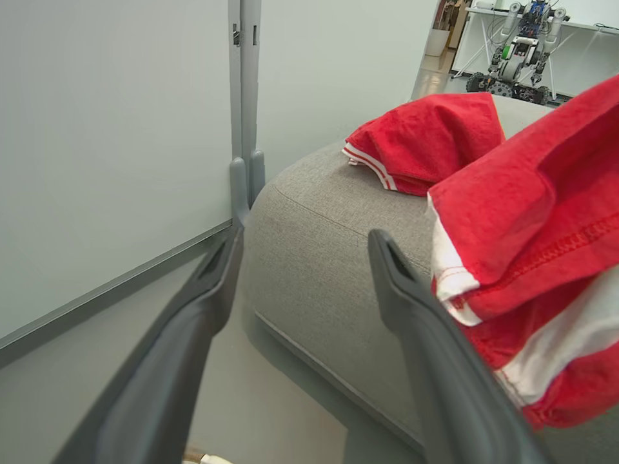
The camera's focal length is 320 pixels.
> In terms of distance to the camera, which is greater: the spot at (x=501, y=160) or the spot at (x=284, y=322)?
[a] the spot at (x=501, y=160) [b] the spot at (x=284, y=322)
[b] the spot at (x=284, y=322)
> What's the depth to the spot at (x=351, y=301)?
[a] 21 inches [b] 31 inches [c] 46 inches [d] 14 inches
[d] 14 inches
> In terms of distance to the camera, which is greater: the spot at (x=114, y=162) or the spot at (x=350, y=78)?
[a] the spot at (x=114, y=162) [b] the spot at (x=350, y=78)
[b] the spot at (x=350, y=78)
> What distance is the spot at (x=520, y=44) from the camera at?
[a] 175 inches [b] 95 inches
[b] 95 inches
> how far apart the spot at (x=501, y=160) and the spot at (x=114, y=162)
[a] 37 inches [b] 21 inches
[b] 21 inches
> Range to the spot at (x=527, y=367)?
[a] 12 inches [b] 6 inches [c] 3 inches [d] 2 inches
[b] 6 inches
